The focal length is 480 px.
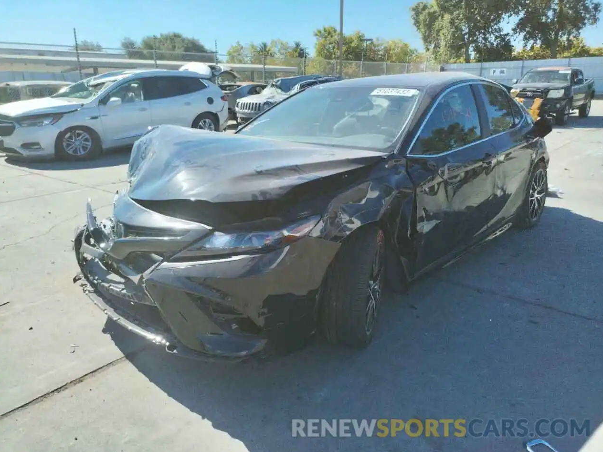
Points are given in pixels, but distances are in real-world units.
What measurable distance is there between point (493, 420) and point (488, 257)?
7.80 feet

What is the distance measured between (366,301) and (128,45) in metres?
62.6

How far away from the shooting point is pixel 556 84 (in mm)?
15459

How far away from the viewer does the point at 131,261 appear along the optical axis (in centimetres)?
257

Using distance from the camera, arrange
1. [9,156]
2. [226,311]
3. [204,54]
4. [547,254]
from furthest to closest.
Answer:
1. [204,54]
2. [9,156]
3. [547,254]
4. [226,311]

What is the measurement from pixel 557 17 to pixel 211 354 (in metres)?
44.5

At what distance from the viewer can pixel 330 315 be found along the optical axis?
2.75 meters

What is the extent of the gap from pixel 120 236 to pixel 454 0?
43.0m

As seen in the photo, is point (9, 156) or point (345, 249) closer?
point (345, 249)

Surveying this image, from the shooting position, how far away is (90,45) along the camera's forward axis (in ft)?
55.7

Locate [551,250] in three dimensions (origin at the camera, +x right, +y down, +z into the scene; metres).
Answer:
(2.48, 0.24, 4.80)

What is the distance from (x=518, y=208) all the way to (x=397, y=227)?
2.47m

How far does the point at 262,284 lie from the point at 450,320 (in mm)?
1760

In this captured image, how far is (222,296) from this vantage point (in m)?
2.25

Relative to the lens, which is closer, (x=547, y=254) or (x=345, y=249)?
(x=345, y=249)

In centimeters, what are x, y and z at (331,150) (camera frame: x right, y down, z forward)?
(20, -49, 313)

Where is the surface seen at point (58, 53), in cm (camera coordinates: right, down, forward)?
(-893, -633, 1770)

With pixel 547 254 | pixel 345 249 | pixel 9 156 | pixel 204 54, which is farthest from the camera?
pixel 204 54

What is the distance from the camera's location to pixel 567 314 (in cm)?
356

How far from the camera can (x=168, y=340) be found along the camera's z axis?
95.2 inches

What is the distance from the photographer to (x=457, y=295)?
12.6ft

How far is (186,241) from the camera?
7.74 feet

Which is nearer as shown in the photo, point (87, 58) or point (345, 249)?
point (345, 249)
